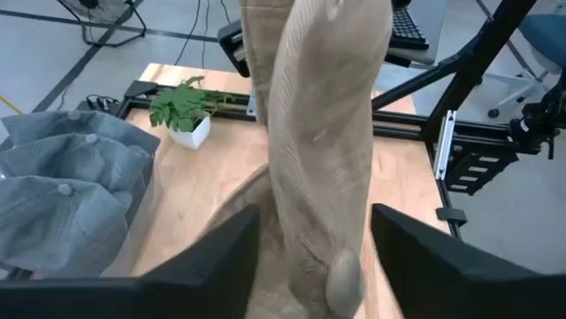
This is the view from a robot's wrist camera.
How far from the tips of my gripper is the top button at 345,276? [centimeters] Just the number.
3.7
